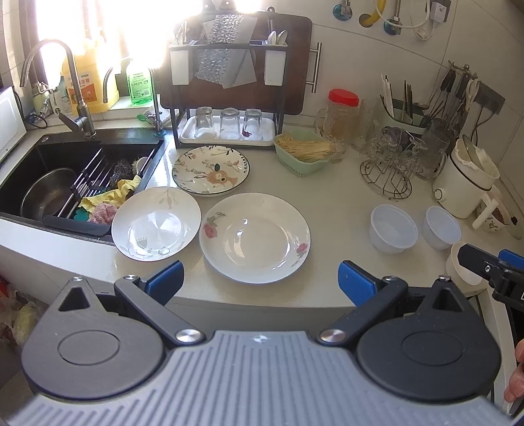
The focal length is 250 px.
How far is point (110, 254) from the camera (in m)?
0.406
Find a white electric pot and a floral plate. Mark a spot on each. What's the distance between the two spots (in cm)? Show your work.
White electric pot: at (459, 188), depth ≈ 50.7 cm
Floral plate: at (255, 238), depth ≈ 46.0 cm
Difference in the image plane ≈ 55.7 cm
Depth difference = 50.7 − 46.0 = 4.7 cm
Straight-line distance = √(difference in the image plane² + depth difference²) = √(55.7² + 4.7²) = 55.9 cm
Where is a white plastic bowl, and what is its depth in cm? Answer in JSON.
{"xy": [393, 232], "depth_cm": 50.1}
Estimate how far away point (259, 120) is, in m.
0.648
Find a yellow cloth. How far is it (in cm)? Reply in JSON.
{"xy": [115, 197], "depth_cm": 56.1}
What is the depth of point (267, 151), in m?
0.665
